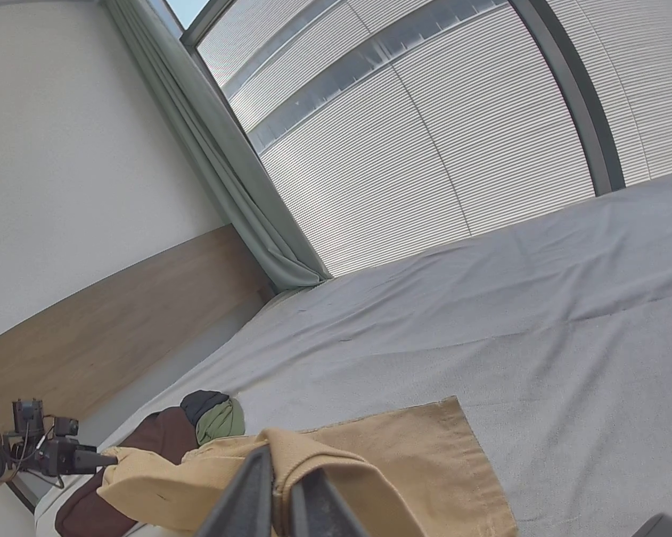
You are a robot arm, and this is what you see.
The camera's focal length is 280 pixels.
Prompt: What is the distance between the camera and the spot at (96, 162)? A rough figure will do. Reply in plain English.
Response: The range from the camera to the spot at (96, 162) is 909 millimetres.

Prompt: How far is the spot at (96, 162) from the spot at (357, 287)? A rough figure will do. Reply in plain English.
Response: Going straight from the spot at (96, 162) to the spot at (357, 287) covers 1264 millimetres.

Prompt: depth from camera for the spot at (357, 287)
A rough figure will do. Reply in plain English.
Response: The spot at (357, 287) is at a depth of 1050 millimetres.

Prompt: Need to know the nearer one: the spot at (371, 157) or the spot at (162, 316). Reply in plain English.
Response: Comparing how far the spot at (371, 157) and the spot at (162, 316) are from the camera, the nearer is the spot at (162, 316).

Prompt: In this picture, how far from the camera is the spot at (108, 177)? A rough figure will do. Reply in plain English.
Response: From the lens, the spot at (108, 177) is about 950 millimetres away.

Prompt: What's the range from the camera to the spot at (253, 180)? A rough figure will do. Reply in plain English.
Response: The spot at (253, 180) has a depth from the camera of 1262 millimetres.

